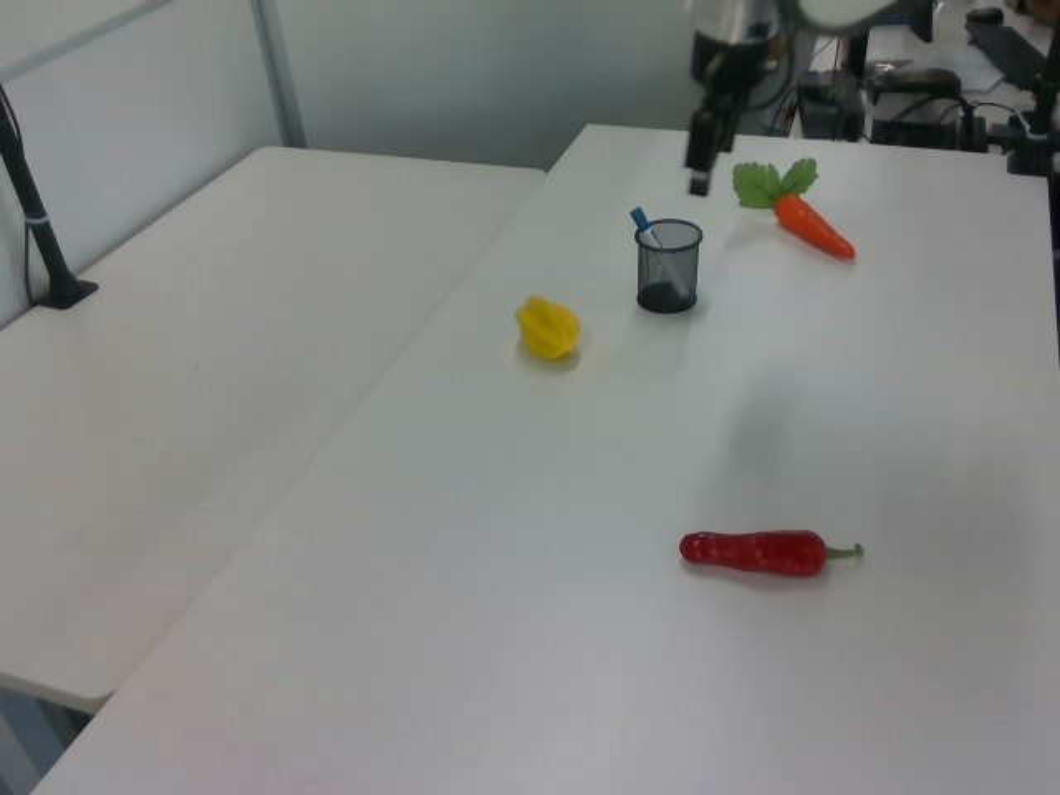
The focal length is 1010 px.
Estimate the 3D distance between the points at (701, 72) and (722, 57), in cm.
2.8
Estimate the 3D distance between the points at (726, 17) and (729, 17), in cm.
0.3
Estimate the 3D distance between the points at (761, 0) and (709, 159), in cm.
15.6
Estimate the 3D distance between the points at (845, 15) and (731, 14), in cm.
14.1
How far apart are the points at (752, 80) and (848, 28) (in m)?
0.16
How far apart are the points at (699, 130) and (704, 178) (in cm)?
6.4
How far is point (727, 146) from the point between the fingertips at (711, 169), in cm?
4.4
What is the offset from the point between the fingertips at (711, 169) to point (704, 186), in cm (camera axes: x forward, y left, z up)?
-4.4, 1.5, -2.7
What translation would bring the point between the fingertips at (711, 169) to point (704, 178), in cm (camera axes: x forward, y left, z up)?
-5.7, 1.7, -2.1
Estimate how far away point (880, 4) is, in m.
0.81
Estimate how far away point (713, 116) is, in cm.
98.6
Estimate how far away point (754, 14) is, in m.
0.93
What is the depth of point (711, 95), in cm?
100.0
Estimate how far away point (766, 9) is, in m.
0.93
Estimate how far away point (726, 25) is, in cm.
93.8
